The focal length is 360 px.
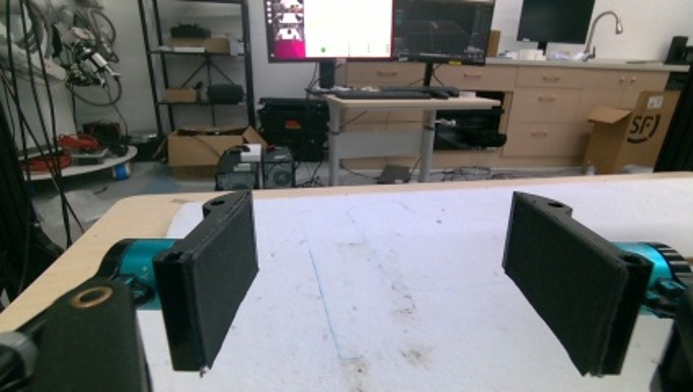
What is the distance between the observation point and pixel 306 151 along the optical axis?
106.97 inches

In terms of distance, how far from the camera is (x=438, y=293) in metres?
0.256

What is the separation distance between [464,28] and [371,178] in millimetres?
1123

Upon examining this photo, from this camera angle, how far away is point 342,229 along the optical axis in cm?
35.1

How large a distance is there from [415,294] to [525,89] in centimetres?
292.0

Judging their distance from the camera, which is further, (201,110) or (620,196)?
(201,110)

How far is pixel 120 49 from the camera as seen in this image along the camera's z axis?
2733mm

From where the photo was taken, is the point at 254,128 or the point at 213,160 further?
the point at 254,128

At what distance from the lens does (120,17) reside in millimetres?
2678

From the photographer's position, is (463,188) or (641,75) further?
(641,75)

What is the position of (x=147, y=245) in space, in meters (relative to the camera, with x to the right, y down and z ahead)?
(-0.043, 0.011, 0.077)

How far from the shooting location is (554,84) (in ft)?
8.892

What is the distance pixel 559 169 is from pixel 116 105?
365.4cm

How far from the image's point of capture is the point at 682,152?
1244 mm

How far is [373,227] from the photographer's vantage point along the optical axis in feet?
1.161

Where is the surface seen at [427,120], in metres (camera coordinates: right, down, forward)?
(0.475, -0.430, 2.038)

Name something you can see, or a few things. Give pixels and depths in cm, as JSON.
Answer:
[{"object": "cardboard box", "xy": [630, 129], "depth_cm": 249.7}, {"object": "desk stand monitors", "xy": [380, 28], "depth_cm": 169.9}, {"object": "white mat", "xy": [393, 270], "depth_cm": 28.4}]

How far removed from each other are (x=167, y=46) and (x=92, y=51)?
1.981 feet
